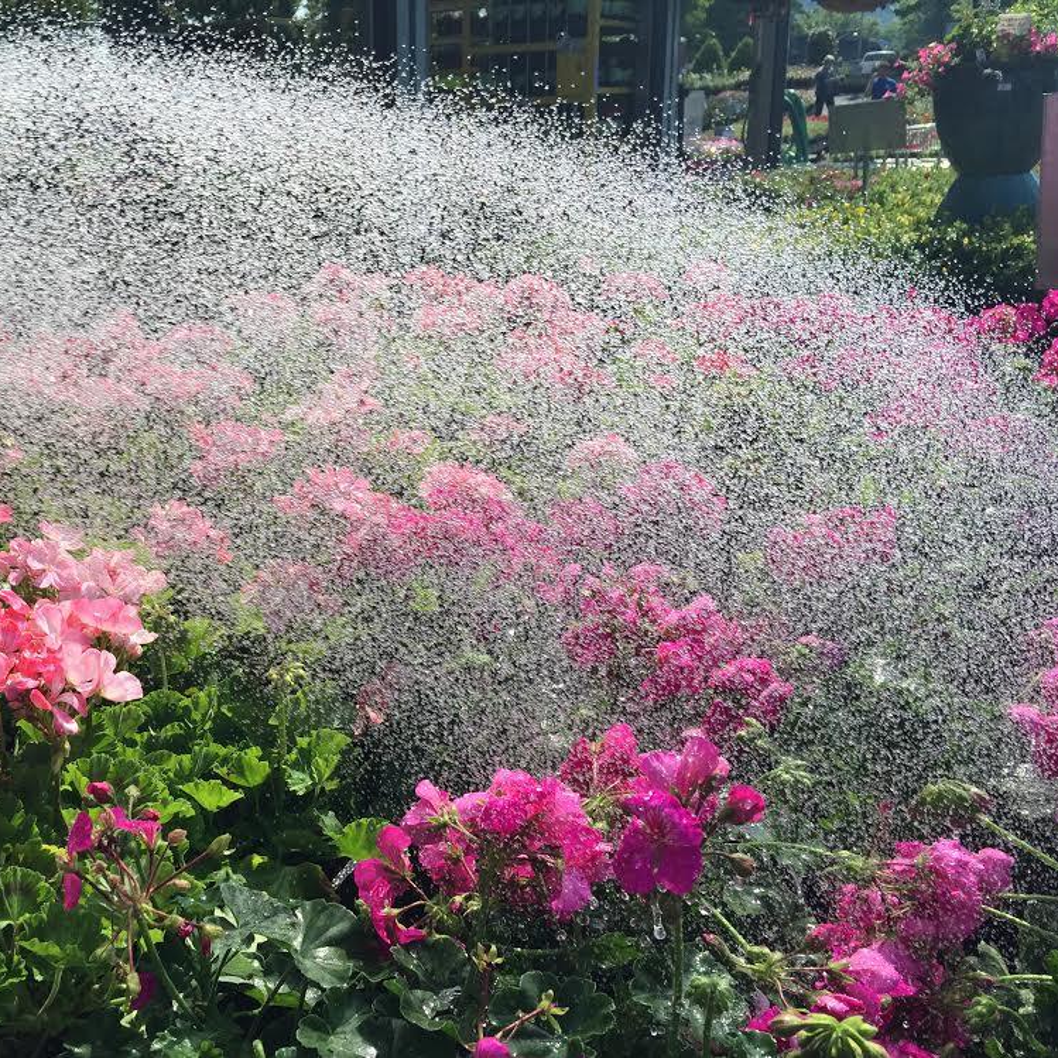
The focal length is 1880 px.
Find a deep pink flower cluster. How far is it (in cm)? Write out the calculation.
Position in the image: (555, 836)
Edges: (355, 884), (752, 788)
Apparent span = sqrt((752 - 355)**2 + (884 - 788)**2) = 408 px
Actual span ~ 26.2 cm
Depth = focal length * actual span / apparent span = 1880 * 26.2 / 408 = 120.7 cm
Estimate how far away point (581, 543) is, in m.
1.563
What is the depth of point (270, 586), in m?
1.558
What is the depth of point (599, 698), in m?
1.423
